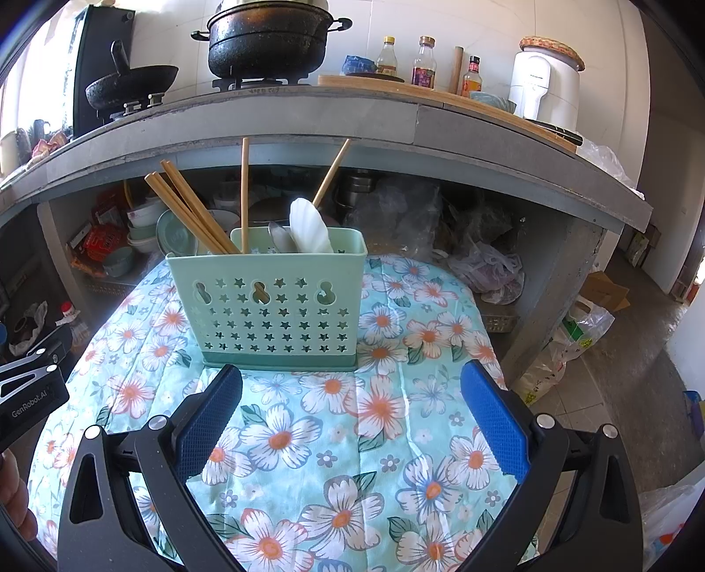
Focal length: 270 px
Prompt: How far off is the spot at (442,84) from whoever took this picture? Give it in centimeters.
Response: 64.0 centimeters.

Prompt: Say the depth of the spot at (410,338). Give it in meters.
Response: 0.324 meters.

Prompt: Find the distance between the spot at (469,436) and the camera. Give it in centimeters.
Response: 23.3 centimeters.

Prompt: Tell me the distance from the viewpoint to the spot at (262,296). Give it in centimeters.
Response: 23.4 centimeters.

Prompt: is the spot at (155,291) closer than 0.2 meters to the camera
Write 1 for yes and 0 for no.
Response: 0

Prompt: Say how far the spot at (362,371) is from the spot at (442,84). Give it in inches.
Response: 34.4 inches.

